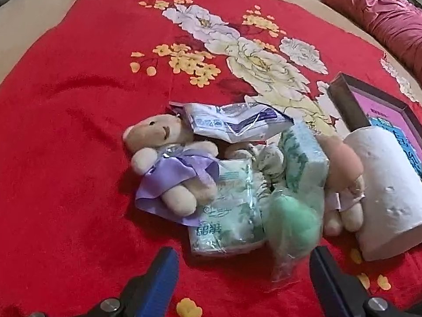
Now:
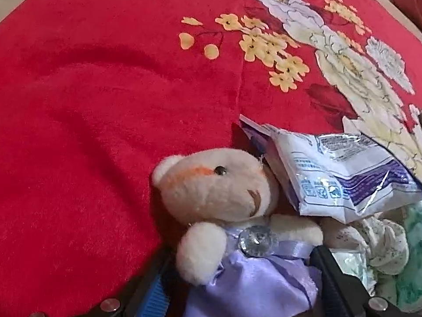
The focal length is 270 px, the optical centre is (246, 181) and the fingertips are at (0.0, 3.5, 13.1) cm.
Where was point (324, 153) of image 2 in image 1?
[221, 113]
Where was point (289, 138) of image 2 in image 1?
[193, 104]
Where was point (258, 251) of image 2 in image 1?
[171, 154]
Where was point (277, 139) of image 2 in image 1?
[185, 106]
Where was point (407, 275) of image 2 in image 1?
[288, 172]
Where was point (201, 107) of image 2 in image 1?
[147, 101]
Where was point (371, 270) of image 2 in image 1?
[260, 172]
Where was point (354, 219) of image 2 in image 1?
[238, 140]
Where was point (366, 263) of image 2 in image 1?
[253, 166]
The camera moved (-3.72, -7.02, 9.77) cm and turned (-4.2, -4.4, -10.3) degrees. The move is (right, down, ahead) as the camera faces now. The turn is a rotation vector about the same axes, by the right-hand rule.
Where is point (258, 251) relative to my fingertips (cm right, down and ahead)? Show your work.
Match in image 1: (171, 154)
Lens distortion: small
Corrected for the turn = (171, 154) rotated by (4.2, 4.4, 10.3) degrees = (200, 123)
Parallax in y = 123 - 251 = -128 px
Pixels from centre = 123 - 181 = -58 px
Depth = (focal length * move down - pixels from centre * move ahead) / parallax = (270 * (-7.02) - (-58) * 9.77) / (-128) = (-1895.4 - (-566.66)) / (-128) = -1328.74 / (-128) = 10.4 cm
Right of the camera = (x - centre x) * depth / focal length = (258 - 246) * 10.4 / 270 = 0.5 cm
Down from the camera = (y - centre y) * depth / focal length = (251 - 181) * 10.4 / 270 = 2.7 cm
From the fingertips = (right, down, depth) - fingertips = (0.5, 2.7, 10.4) - (0.0, 3.5, 13.1) = (0.5, -0.8, -2.7) cm
Between the fingers? maybe
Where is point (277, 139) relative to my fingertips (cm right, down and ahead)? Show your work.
Match in image 1: (185, 106)
Lens distortion: too large to triangulate
Estimated depth ≈ 12.8 cm
Right of the camera = (x - centre x) * depth / focal length = (277 - 246) * 12.8 / 270 = 1.5 cm
Down from the camera = (y - centre y) * depth / focal length = (139 - 181) * 12.8 / 270 = -2.0 cm
From the fingertips = (right, down, depth) - fingertips = (1.5, -2.0, 12.8) - (0.0, 3.5, 13.1) = (1.5, -5.5, -0.3) cm
Between the fingers? no
